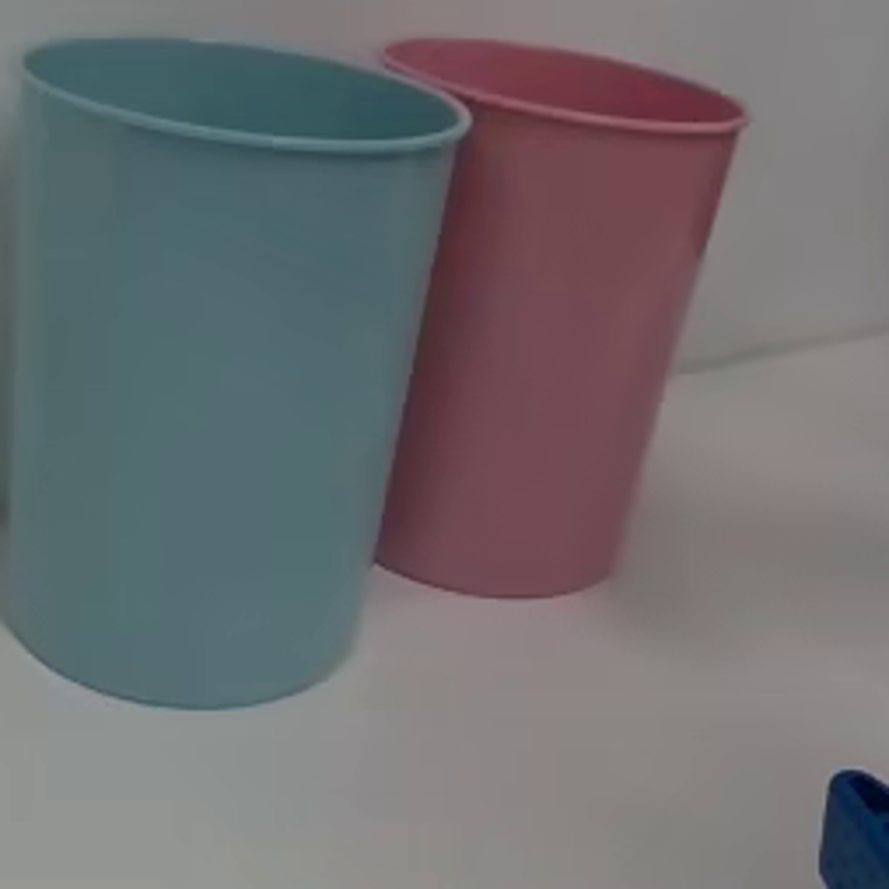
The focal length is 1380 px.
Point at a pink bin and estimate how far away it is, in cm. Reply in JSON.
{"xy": [575, 232], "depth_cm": 53.7}
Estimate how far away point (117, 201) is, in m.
0.430
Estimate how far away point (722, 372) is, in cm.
89.8
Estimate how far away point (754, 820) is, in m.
0.477
